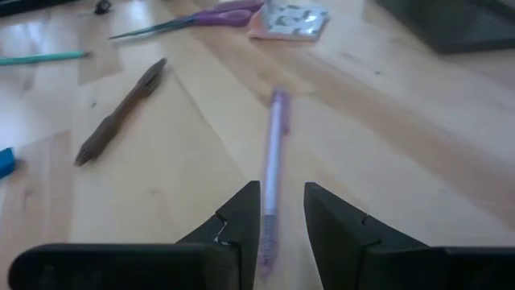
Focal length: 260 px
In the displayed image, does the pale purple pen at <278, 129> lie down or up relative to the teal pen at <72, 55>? down
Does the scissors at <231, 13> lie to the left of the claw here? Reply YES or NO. YES
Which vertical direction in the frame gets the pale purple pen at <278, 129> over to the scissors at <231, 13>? up
